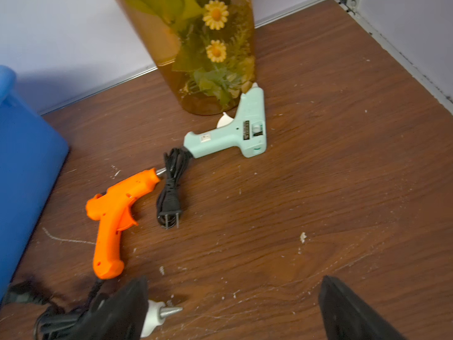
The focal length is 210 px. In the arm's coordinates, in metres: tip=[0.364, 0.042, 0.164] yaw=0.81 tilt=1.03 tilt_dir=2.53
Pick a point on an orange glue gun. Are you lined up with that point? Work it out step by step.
Orange glue gun: pixel (108, 207)
Going straight down, the gripper lands at: (264, 301)
Gap right in the image ≈ -0.193 m
Gap up in the image ≈ 0.098 m
Image right, in the arm's axes = (cos(yaw), sin(yaw)) = (cos(0.81), sin(0.81)) = (0.689, 0.724)
Image up, in the arm's axes = (-sin(yaw), cos(yaw)) = (-0.724, 0.689)
Move = gap right · image right + gap up · image up = -0.193 · (0.689, 0.724) + 0.098 · (-0.724, 0.689) = (-0.204, -0.072) m
Goal = tip + move = (0.364, 0.042) + (-0.204, -0.072) = (0.160, -0.030) m
Distance to move = √((-0.204)² + (-0.072)²) = 0.216 m
Lined up (within 0.02 m)? 0.216 ≥ 0.02, so no
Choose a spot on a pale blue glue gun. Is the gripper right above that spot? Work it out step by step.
Pale blue glue gun: pixel (241, 132)
Going straight down, the gripper lands at: (264, 301)
Gap right in the image ≈ -0.012 m
Gap up in the image ≈ 0.183 m
Image right, in the arm's axes = (cos(yaw), sin(yaw)) = (cos(0.81), sin(0.81)) = (0.689, 0.724)
Image up, in the arm's axes = (-sin(yaw), cos(yaw)) = (-0.724, 0.689)
Move = gap right · image right + gap up · image up = -0.012 · (0.689, 0.724) + 0.183 · (-0.724, 0.689) = (-0.141, 0.117) m
Goal = tip + move = (0.364, 0.042) + (-0.141, 0.117) = (0.223, 0.159) m
Distance to move = √((-0.141)² + 0.117²) = 0.183 m
Lined up (within 0.02 m)? 0.183 ≥ 0.02, so no
